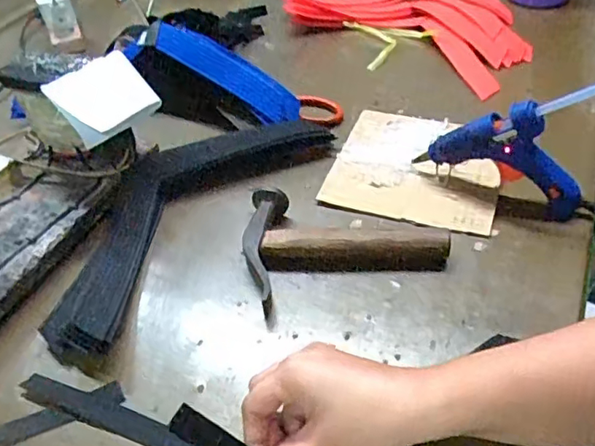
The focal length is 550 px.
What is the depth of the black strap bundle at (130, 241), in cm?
50.6
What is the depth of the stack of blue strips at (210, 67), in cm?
62.3
